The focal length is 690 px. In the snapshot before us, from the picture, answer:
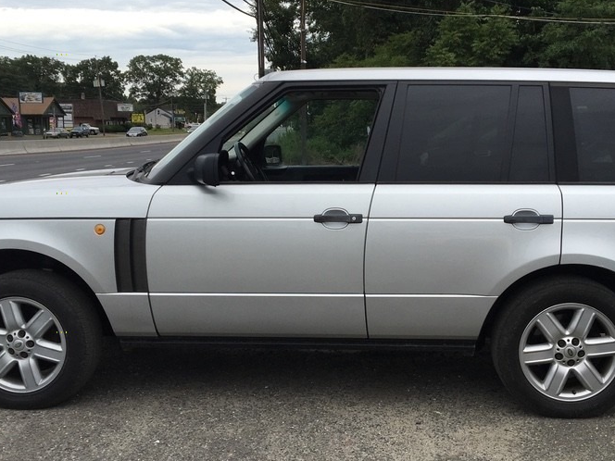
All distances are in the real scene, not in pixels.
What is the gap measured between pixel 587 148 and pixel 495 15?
2383 centimetres

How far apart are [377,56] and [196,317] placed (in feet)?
94.4

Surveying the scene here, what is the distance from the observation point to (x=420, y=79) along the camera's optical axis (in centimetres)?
369

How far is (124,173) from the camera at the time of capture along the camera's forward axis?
14.8 feet

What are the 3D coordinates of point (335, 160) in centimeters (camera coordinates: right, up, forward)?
(19, 46, 453)

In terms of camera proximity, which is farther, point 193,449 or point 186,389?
point 186,389

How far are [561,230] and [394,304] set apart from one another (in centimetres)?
93

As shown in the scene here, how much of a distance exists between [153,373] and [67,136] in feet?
243

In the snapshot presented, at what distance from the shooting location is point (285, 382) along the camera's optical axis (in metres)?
4.18

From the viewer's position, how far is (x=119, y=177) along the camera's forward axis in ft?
14.0

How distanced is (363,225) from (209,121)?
1.05m

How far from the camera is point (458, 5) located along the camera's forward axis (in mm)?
27090

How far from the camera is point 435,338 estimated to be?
365cm

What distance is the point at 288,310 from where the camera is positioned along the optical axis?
143 inches

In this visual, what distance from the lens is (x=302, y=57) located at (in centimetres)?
2950

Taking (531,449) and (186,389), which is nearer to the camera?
(531,449)

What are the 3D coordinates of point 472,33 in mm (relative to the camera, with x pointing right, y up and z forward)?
(6189, 7365, 25391)

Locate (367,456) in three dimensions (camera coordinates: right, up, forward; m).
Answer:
(0.28, -1.07, 3.26)

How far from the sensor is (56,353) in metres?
3.76

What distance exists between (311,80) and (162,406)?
1990mm
